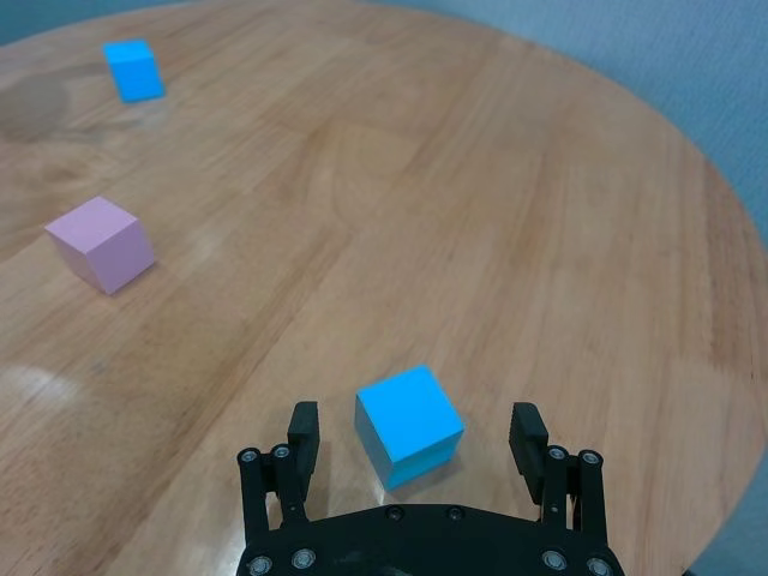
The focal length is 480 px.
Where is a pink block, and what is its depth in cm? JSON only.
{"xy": [102, 240], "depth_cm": 21.7}
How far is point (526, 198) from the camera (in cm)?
30.9
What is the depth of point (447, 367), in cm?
22.2
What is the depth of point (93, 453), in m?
0.185
